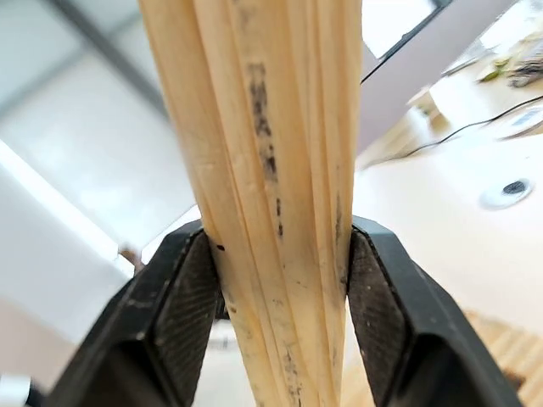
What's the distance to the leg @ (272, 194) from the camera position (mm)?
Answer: 65mm.
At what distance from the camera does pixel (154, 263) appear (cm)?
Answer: 6.4cm.
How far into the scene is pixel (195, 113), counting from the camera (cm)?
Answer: 6.1cm.
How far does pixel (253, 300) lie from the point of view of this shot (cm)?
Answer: 8.2cm.
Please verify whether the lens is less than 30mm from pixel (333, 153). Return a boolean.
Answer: False
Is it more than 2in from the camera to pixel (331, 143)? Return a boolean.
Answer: True
